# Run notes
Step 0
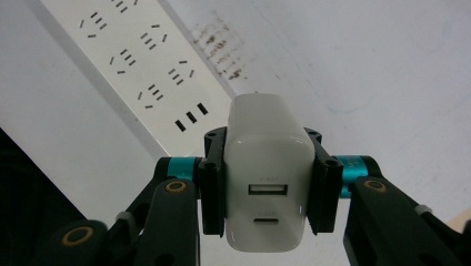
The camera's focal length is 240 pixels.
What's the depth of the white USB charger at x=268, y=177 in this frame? 8.6 cm.
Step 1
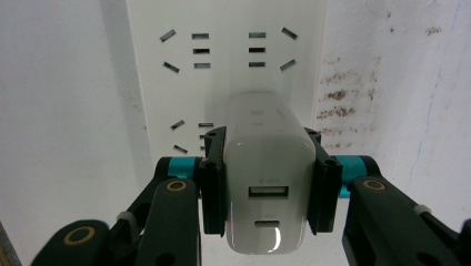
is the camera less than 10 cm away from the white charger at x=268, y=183 Yes.
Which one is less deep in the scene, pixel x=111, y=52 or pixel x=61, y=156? Pixel x=111, y=52.
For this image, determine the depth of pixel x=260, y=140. 7.4 cm.
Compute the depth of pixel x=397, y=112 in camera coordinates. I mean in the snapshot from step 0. 28.6 cm.
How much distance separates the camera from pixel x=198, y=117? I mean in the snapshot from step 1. 11.8 cm.
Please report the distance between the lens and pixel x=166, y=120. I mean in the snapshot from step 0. 23.9 cm.
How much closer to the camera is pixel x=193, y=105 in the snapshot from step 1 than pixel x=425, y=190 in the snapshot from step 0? 18.8 cm.
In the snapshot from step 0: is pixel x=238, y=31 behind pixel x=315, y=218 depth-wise Yes.
